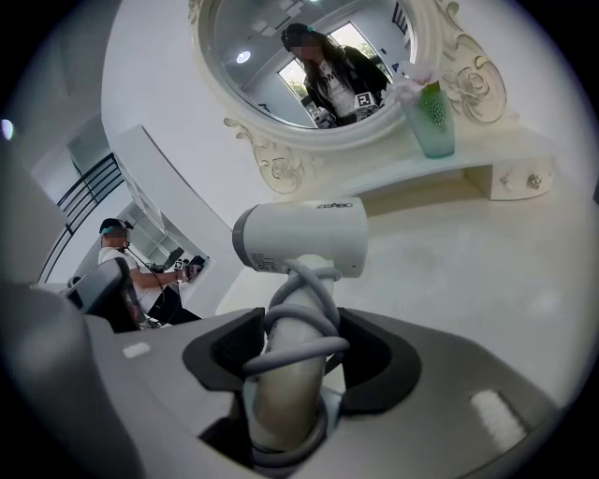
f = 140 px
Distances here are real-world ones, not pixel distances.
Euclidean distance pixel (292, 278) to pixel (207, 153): 66.1 centimetres.
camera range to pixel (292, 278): 9.9 centimetres.
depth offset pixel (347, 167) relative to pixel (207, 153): -16.3 centimetres.
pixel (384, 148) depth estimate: 24.4 centimetres.
